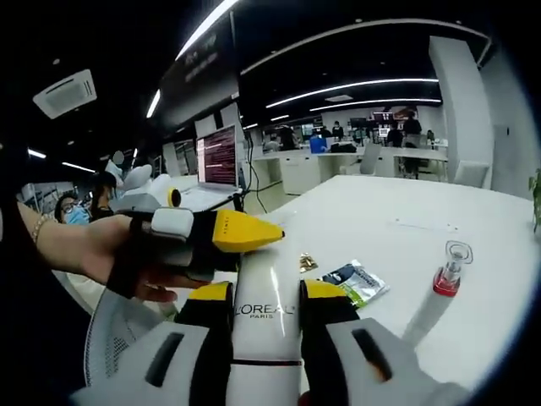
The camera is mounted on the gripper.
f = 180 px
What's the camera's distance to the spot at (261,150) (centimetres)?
403.8 cm
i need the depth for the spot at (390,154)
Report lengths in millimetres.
1884 mm
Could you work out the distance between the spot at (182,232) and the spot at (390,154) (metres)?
2.514 m
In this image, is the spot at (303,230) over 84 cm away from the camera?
no
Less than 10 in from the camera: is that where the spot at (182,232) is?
yes
